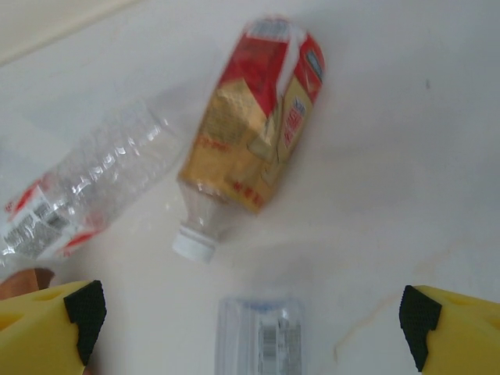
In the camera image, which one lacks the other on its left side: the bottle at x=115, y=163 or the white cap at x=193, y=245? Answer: the bottle
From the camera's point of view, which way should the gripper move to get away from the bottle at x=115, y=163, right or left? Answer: right
